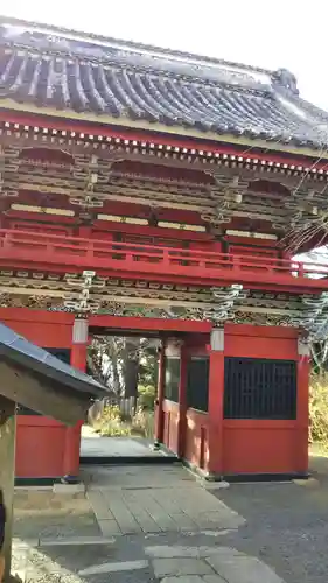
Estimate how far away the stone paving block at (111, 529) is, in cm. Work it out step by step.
Edges: (98, 522), (121, 534)
True size ≈ 38.0 cm
Apparent size = √((121 − 98)² + (534 − 522)²) = 26 px
Focal length ≈ 500 px
Depth = focal length × true size ÷ apparent size = 500 × 38.0 ÷ 26 = 730.8 cm
